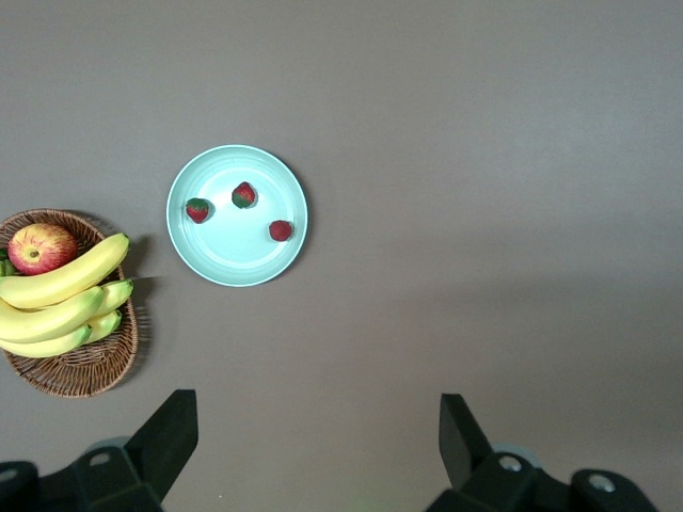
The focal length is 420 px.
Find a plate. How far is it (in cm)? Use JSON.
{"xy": [231, 250], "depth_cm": 60.1}
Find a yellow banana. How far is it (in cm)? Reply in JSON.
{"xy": [60, 346], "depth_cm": 53.8}
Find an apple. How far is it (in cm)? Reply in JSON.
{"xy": [41, 245], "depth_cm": 53.4}
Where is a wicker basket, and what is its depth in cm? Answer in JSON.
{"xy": [89, 370], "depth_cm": 61.9}
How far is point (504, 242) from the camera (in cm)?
61.2
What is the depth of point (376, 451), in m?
0.654
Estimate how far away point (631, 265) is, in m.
0.619
